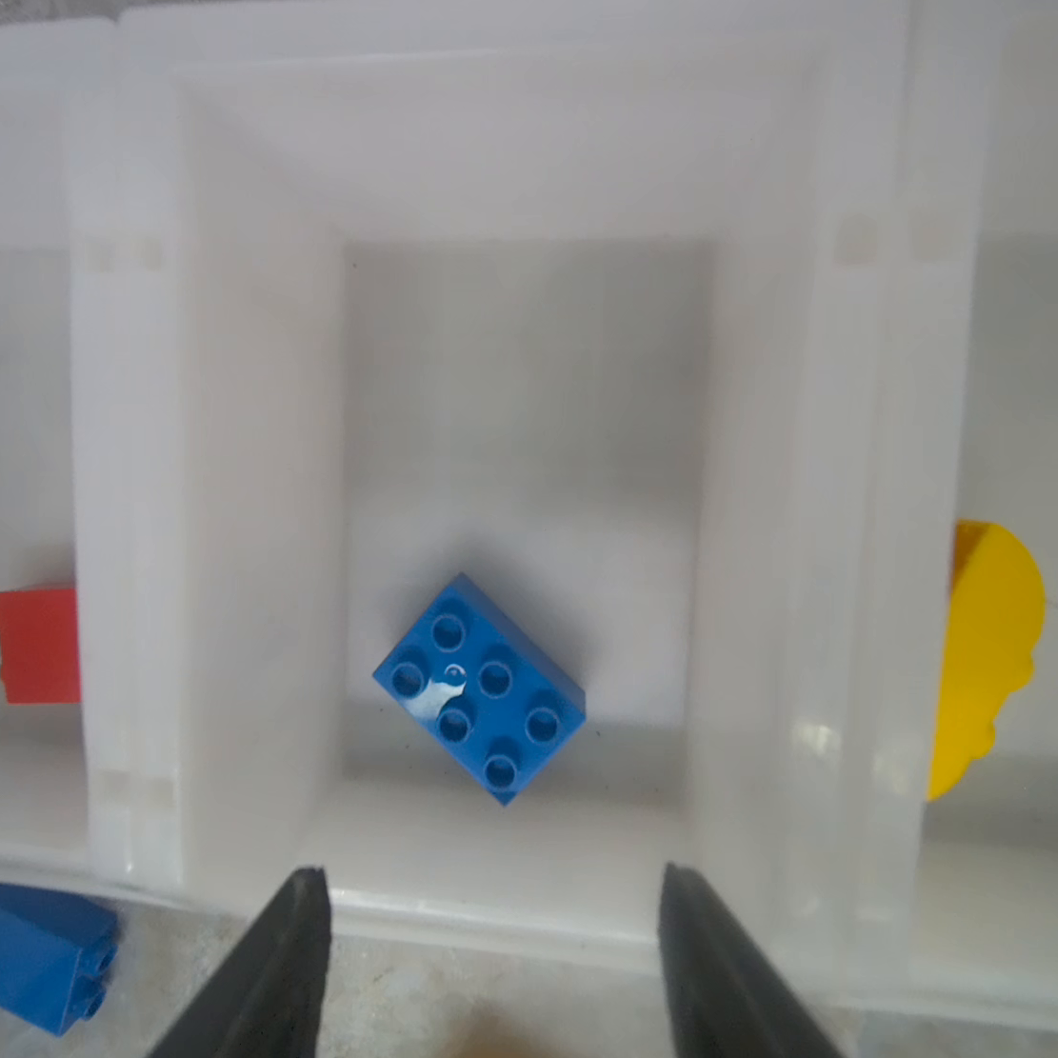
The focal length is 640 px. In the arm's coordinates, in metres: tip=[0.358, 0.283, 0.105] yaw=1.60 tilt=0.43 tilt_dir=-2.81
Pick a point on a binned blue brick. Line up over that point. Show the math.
Binned blue brick: pixel (479, 688)
Going straight down, the gripper lands at: (549, 739)
Gap right in the image ≈ -0.018 m
Gap up in the image ≈ 0.013 m
Image right, in the arm's axes = (cos(yaw), sin(yaw)) = (cos(1.60), sin(1.60)) = (-0.029, 1.000)
Image up, in the arm's axes = (-sin(yaw), cos(yaw)) = (-1.000, -0.029)
Move = gap right · image right + gap up · image up = -0.018 · (-0.029, 1.000) + 0.013 · (-1.000, -0.029) = (-0.012, -0.018) m
New position = tip + move = (0.358, 0.283) + (-0.012, -0.018) = (0.346, 0.265) m
Length of the move = √((-0.012)² + (-0.018)²) = 0.022 m
Already lined up (within 0.02 m)? 0.022 ≥ 0.02, so no
